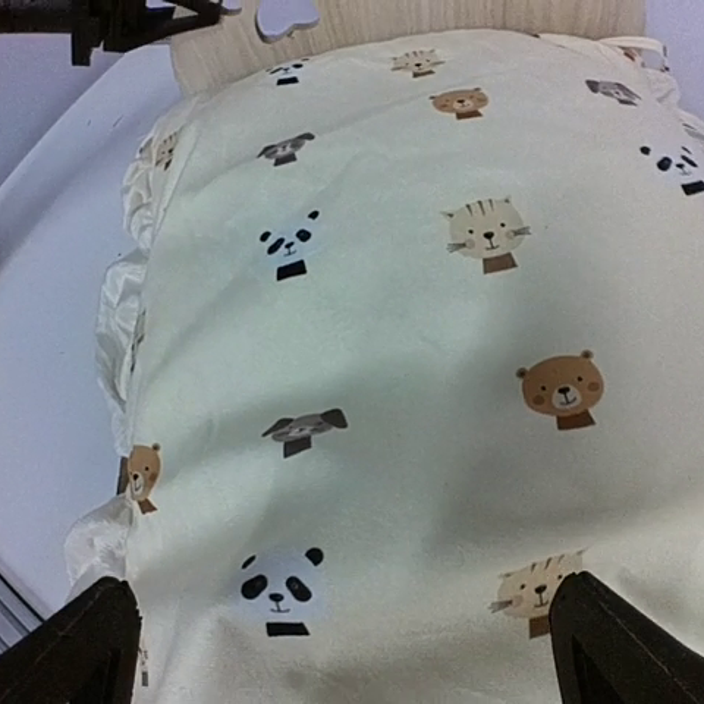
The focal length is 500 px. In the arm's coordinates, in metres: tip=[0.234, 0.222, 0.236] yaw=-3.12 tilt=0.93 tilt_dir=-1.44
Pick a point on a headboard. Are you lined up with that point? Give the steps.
Headboard: at (220, 55)
Spot straight below the gripper: (372, 601)
Offset right in the picture ~ -0.106 m
Offset up in the picture ~ 0.365 m
Picture right, in the arm's axes = (cos(yaw), sin(yaw)) = (cos(-3.12), sin(-3.12)) = (-1.000, -0.022)
Picture up, in the arm's axes = (-sin(yaw), cos(yaw)) = (0.022, -1.000)
Move = offset right * picture right + offset up * picture up = -0.106 * (-1.000, -0.022) + 0.365 * (0.022, -1.000) = (0.114, -0.363) m
New position = tip + move = (0.234, 0.222) + (0.114, -0.363) = (0.348, -0.141) m
Length of the move = sqrt(0.114**2 + (-0.363)**2) = 0.380 m
Lined up (within 0.02 m)? 0.380 >= 0.02, so no
